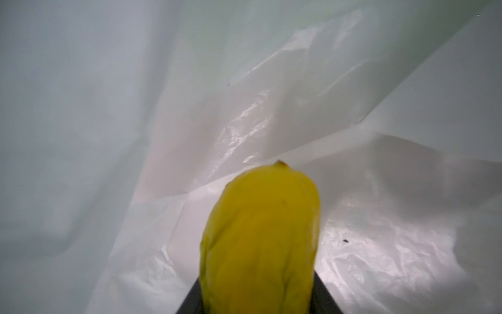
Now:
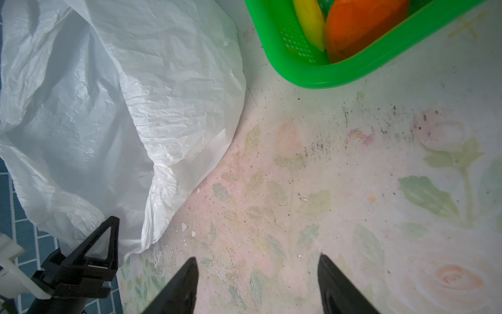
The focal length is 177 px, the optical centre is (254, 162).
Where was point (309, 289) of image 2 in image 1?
out of view
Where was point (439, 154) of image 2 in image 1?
out of view
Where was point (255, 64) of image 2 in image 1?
out of view
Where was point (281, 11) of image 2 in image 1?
out of view
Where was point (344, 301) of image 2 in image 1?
on the gripper
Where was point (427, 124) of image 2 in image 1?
out of view
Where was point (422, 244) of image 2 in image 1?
out of view
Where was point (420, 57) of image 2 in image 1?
out of view
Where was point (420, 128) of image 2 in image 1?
out of view
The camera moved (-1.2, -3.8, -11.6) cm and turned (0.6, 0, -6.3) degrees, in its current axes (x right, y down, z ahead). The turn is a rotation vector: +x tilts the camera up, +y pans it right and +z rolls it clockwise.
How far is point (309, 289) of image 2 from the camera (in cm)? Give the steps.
Match in image 1: out of view, so can't triangulate
Depth: about 25.5 cm
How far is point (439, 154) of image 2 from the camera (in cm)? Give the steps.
Match in image 1: out of view, so can't triangulate
Depth: about 17.9 cm
